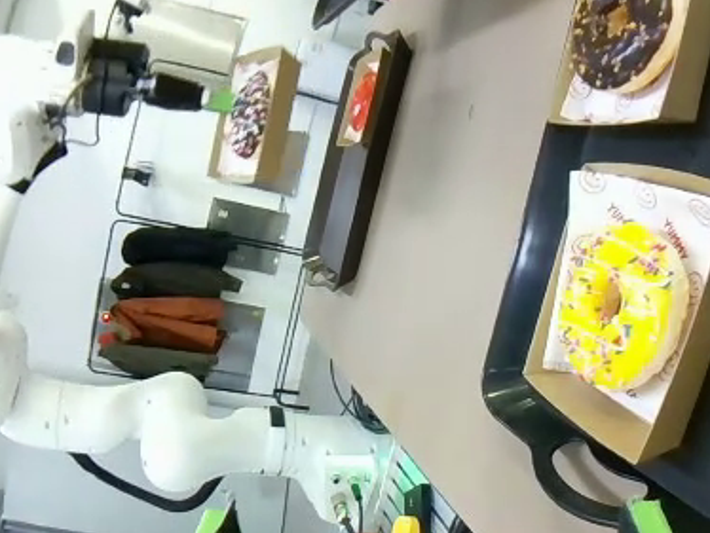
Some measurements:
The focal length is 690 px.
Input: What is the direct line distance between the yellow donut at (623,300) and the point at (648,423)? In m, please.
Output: The Euclidean distance from the yellow donut at (623,300) to the point at (648,423) measures 0.068 m.
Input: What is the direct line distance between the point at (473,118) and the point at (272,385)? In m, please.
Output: The Euclidean distance from the point at (473,118) to the point at (272,385) measures 4.127 m.
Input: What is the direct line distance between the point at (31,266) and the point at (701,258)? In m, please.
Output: The Euclidean distance from the point at (31,266) to the point at (701,258) measures 4.440 m.
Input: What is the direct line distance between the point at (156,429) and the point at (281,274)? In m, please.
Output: The Euclidean distance from the point at (156,429) to the point at (281,274) measures 3.602 m.
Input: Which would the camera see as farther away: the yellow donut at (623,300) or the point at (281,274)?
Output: Of the two, the yellow donut at (623,300) and the point at (281,274), the farther is the point at (281,274).
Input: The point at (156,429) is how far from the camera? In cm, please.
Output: The point at (156,429) is at a depth of 102.9 cm.
